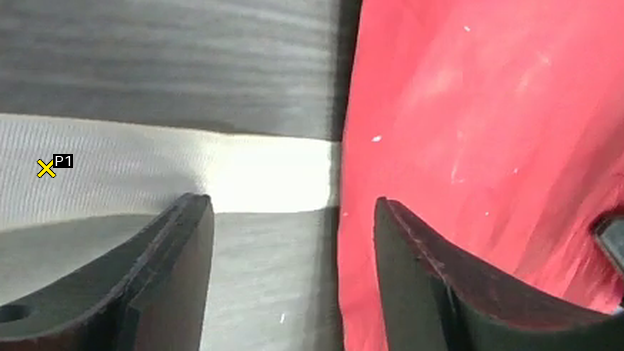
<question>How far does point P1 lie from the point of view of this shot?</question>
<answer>I'd say 120 mm.</answer>
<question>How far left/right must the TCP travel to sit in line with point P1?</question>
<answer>52 mm left or so.</answer>
